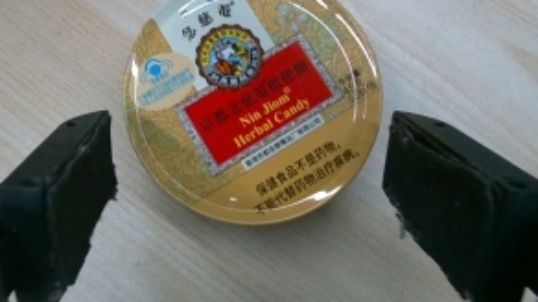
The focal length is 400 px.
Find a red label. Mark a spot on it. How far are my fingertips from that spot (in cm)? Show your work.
Where the fingertips would meet: at (244, 133), depth ≈ 11.2 cm
Red label: at (236, 115), depth ≈ 10.7 cm
Ahead = object depth - fingertip depth = 10.7 - 11.2 = -0.5 cm
Right of the fingertips ≈ -0.3 cm
Down from the fingertips ≈ -0.5 cm
Total distance = √(ahead² + right² + down²) = √((-0.5)² + (-0.3)² + (-0.5)²) = 0.8 cm
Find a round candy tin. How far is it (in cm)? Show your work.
Position in the image: (253, 87)
Edges: (136, 145), (370, 51)
Size in pixels = √((370 - 136)² + (145 - 51)²) = 252 px
Actual size ≈ 6.8 cm
Depth = focal length · actual size / size in pixels = 400 · 6.8 / 252 = 10.8 cm
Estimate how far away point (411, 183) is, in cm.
8.3
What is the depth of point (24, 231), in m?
0.07
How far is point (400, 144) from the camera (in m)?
0.09
